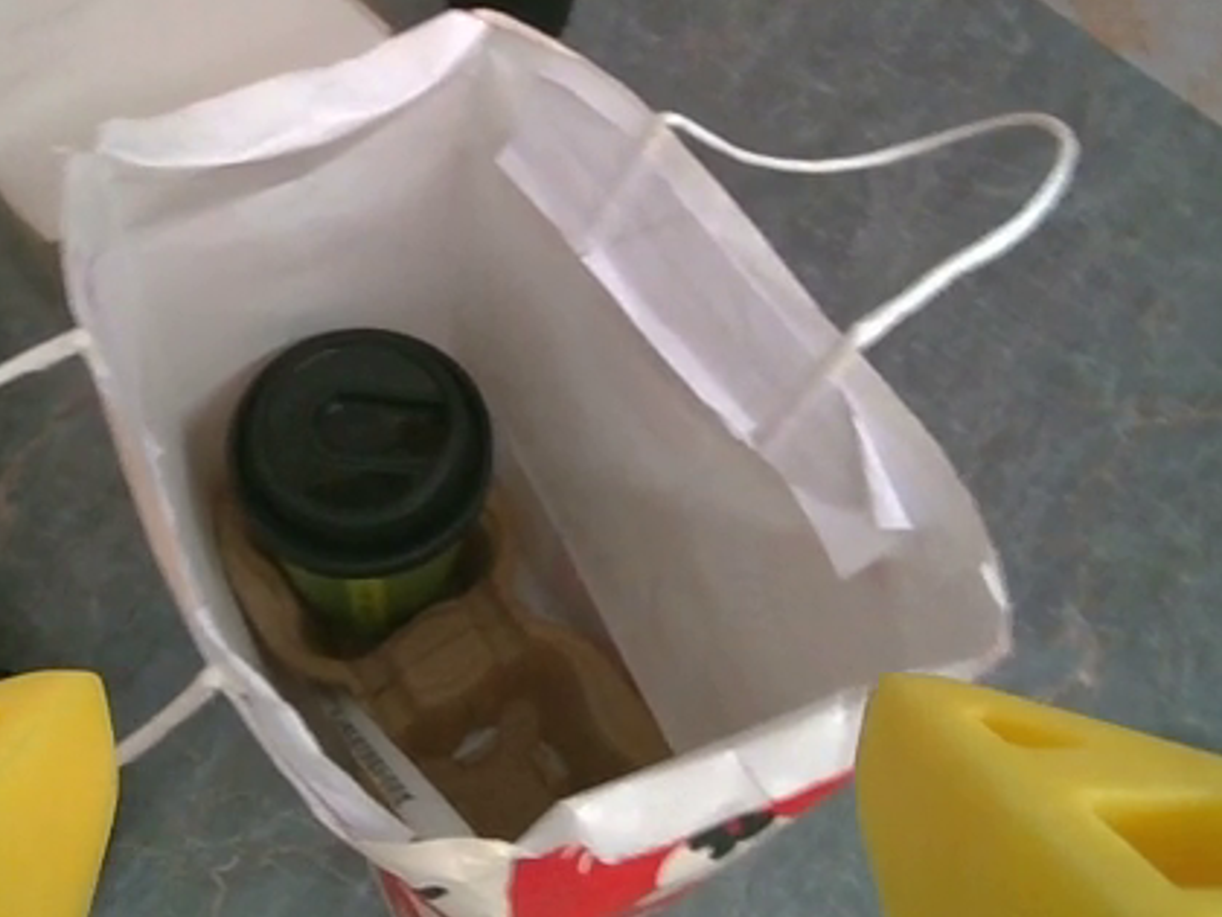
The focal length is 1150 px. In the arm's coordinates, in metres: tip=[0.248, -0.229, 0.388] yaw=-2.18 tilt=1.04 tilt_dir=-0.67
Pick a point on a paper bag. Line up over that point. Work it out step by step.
Paper bag: pixel (688, 333)
Where the gripper would land: (425, 900)
Offset right in the image ≈ 0.066 m
Offset up in the image ≈ 0.133 m
Image right, in the arm's axes = (cos(yaw), sin(yaw)) = (cos(-2.18), sin(-2.18)) = (-0.572, -0.820)
Image up, in the arm's axes = (-sin(yaw), cos(yaw)) = (0.820, -0.572)
Move = offset right · image right + offset up · image up = 0.066 · (-0.572, -0.820) + 0.133 · (0.820, -0.572) = (0.071, -0.130) m
New position = tip + move = (0.248, -0.229) + (0.071, -0.130) = (0.319, -0.359) m
Distance to move = √(0.071² + (-0.130)²) = 0.148 m
Lined up before moving (within 0.02 m)? 0.148 ≥ 0.02, so no
